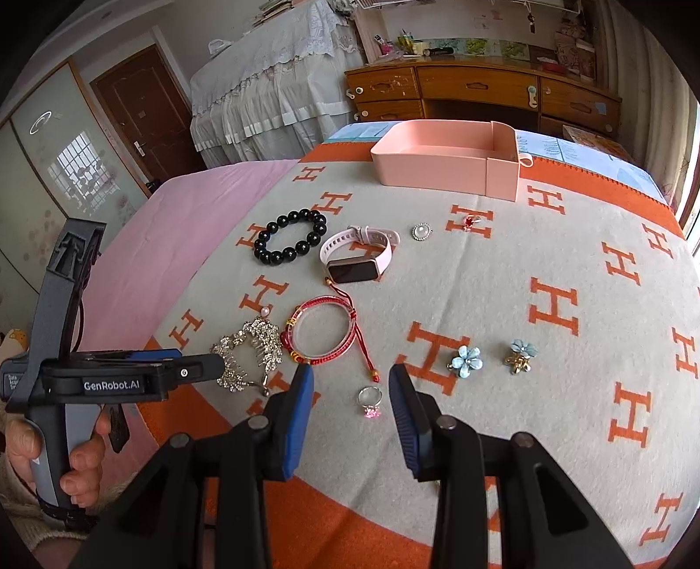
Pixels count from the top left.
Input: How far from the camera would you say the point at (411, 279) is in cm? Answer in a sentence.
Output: The point at (411, 279) is at a depth of 22.2 centimeters.
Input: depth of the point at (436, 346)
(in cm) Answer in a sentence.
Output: In camera coordinates, the point at (436, 346) has a depth of 18.0 centimeters.
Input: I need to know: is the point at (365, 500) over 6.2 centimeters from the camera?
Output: yes
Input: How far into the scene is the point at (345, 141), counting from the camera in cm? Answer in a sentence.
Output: Measured from the camera, the point at (345, 141) is 46.6 centimeters away.
